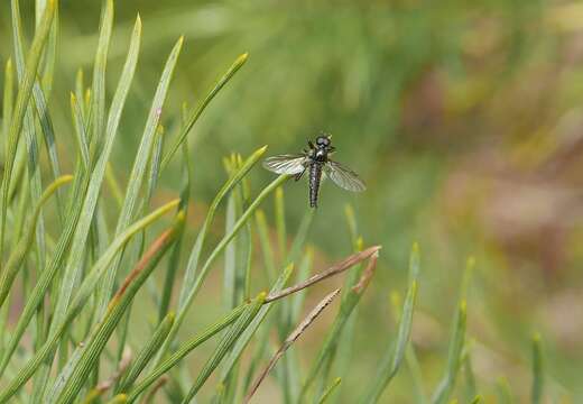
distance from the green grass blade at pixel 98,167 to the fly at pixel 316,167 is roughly 0.05 metres
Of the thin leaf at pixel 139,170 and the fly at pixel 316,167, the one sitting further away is the fly.
